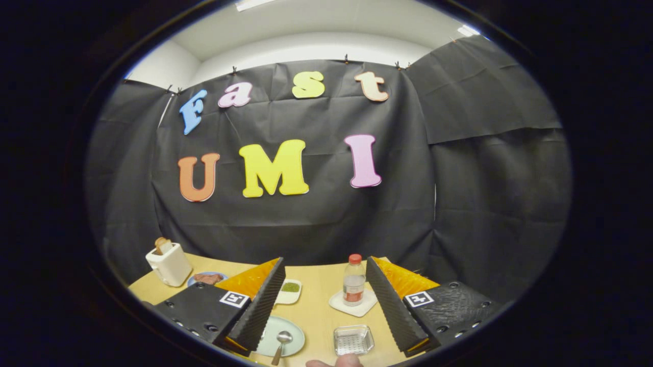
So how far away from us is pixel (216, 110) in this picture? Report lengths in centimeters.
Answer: About 70.2 cm.
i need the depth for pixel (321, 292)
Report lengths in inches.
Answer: 17.4 in, roughly.
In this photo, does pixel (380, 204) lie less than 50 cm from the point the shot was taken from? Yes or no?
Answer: no
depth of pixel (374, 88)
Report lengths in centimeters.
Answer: The camera is 83.5 cm from pixel (374, 88).
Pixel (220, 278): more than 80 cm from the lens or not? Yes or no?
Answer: no
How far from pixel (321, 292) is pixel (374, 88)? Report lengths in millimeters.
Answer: I get 1226 mm.
